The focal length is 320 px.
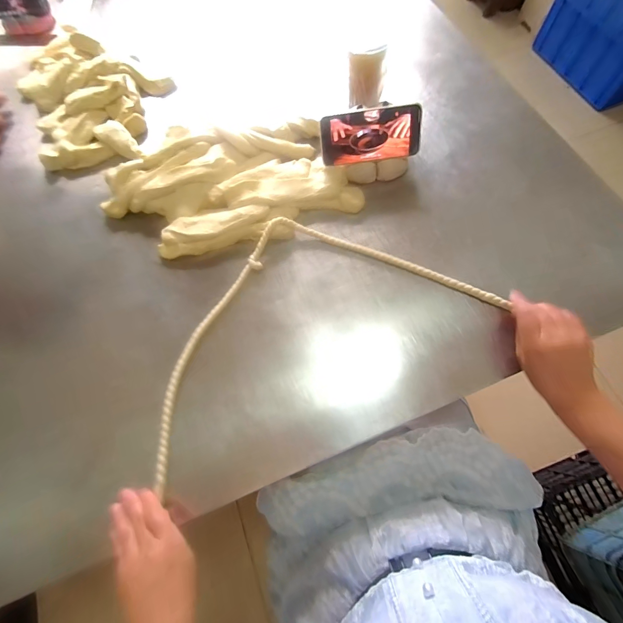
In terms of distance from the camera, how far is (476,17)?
180.7 cm

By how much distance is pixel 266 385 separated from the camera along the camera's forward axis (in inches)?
17.03

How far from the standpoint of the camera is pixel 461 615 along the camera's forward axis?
0.827 ft

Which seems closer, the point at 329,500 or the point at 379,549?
the point at 379,549

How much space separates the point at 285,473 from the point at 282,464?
11 millimetres

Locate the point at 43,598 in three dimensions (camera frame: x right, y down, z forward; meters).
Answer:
(-0.698, 0.749, 0.842)

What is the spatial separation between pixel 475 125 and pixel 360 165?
255mm

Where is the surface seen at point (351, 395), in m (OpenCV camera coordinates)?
(0.054, 0.111, 0.427)

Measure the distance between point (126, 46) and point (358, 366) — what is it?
866 mm

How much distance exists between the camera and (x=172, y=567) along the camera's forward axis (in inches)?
13.10

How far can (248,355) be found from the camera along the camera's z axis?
448mm

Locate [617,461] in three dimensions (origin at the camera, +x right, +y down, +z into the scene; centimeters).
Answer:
(34.0, 16.7, 35.8)

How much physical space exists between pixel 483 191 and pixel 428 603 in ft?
1.839

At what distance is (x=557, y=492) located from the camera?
0.807 meters

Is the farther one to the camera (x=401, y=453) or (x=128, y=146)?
(x=128, y=146)

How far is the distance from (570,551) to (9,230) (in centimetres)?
131.3

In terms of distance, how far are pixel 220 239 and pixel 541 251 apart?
1.659ft

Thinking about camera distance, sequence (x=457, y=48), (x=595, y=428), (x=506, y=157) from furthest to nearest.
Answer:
(x=457, y=48) → (x=506, y=157) → (x=595, y=428)

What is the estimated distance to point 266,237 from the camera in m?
0.494

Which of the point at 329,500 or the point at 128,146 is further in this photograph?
the point at 128,146

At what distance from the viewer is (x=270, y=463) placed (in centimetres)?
40.4

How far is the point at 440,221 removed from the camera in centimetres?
51.6

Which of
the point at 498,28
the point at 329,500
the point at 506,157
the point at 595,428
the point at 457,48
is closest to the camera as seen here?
the point at 595,428
